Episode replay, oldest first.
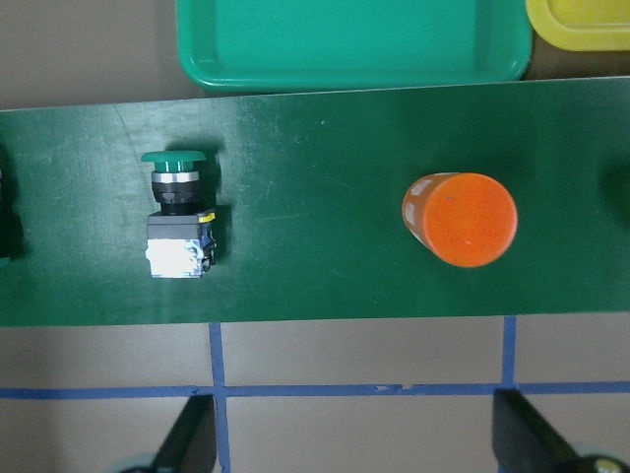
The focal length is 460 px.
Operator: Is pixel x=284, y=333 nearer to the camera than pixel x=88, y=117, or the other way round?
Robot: Pixel x=88, y=117.
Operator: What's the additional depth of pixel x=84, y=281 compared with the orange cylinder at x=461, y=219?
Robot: About 9.8 cm.
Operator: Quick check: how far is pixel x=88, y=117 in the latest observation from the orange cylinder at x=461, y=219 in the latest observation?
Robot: About 24.2 cm.
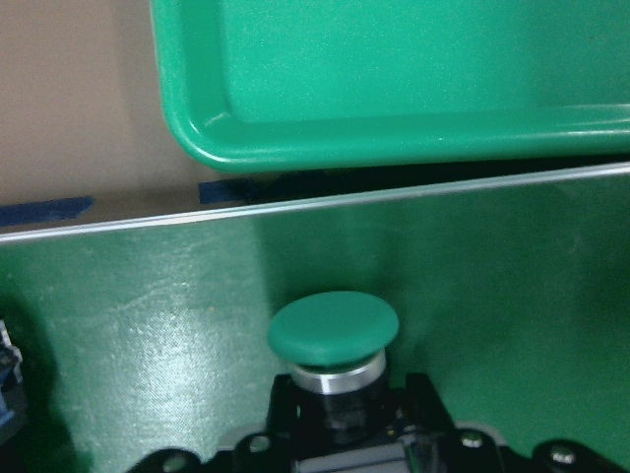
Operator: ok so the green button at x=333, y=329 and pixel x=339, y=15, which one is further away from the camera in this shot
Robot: Pixel x=339, y=15.
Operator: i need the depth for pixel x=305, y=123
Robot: About 20.5 cm.
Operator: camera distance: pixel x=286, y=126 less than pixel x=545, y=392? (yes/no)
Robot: No.
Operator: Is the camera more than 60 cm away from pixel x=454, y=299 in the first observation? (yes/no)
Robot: No.
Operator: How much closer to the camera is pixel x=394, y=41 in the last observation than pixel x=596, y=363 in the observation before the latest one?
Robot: 17.8 cm.
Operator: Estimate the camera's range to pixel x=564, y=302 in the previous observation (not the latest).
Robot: About 29.8 cm.
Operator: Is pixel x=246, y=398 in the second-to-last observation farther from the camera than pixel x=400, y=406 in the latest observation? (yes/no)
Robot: Yes.
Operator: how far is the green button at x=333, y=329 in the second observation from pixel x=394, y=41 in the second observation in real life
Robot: About 13.3 cm.
